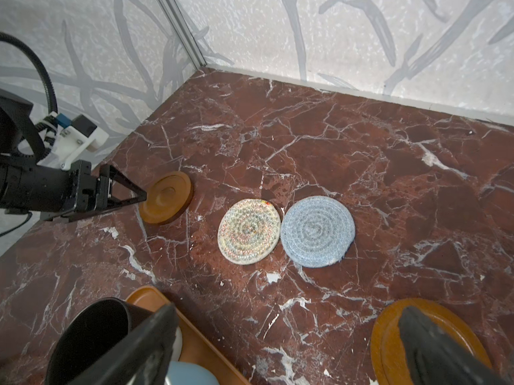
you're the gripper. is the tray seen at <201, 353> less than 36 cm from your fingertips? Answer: yes
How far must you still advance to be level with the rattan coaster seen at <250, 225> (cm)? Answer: 23.7
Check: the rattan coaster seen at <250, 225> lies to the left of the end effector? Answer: yes
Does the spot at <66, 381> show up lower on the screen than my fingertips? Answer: yes
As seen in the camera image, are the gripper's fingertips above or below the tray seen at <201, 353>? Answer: above
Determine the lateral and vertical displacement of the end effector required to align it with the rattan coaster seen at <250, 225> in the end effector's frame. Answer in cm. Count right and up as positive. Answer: (-5.2, -12.7)
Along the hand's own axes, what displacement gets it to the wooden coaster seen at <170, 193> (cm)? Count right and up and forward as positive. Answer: (-21.7, -11.9, 32.6)
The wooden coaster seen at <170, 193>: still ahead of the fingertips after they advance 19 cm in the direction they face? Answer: yes
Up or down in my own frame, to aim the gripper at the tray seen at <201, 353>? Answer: down
